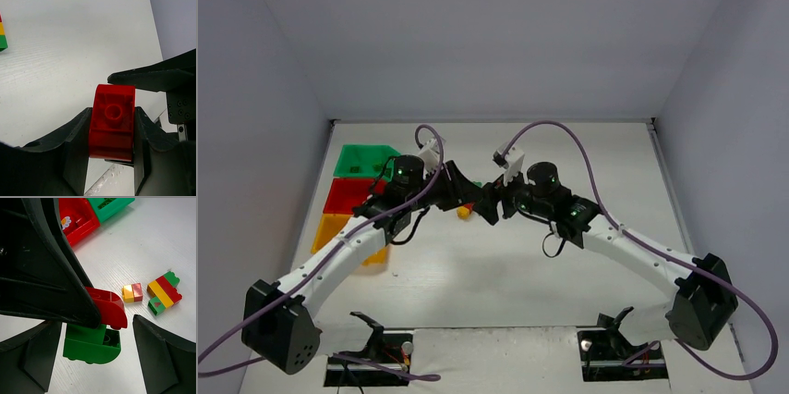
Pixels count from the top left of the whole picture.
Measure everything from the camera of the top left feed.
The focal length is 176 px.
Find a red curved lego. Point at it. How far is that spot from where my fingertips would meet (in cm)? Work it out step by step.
Where the fingertips would meet: at (110, 111), depth ≈ 14.9 cm
Red curved lego: at (111, 129), depth ≈ 12.1 cm
Forward = object depth − fingertip depth = 12.1 − 14.9 = -2.8 cm
Right of the fingertips ≈ 0.2 cm
Down from the fingertips ≈ 1.0 cm
Distance = √(forward² + right² + down²) = √((-2.8)² + 0.2² + 1.0²) = 3.0 cm
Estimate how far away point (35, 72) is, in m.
0.325
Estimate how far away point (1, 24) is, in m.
0.258
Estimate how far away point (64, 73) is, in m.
0.370
